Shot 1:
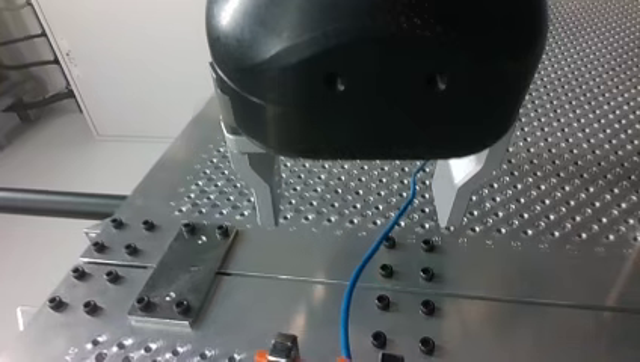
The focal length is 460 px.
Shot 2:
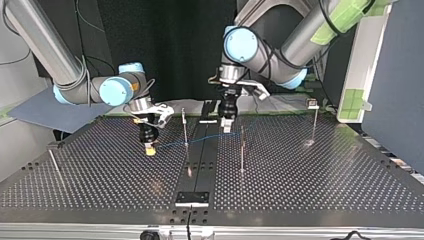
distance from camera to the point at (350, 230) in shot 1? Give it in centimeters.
38.6cm.
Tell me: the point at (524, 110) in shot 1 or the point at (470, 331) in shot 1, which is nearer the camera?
The point at (470, 331) in shot 1.
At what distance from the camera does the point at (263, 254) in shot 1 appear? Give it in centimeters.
37.2cm.
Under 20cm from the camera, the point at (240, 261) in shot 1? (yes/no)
No.
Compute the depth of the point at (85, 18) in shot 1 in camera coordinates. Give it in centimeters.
155.6cm.
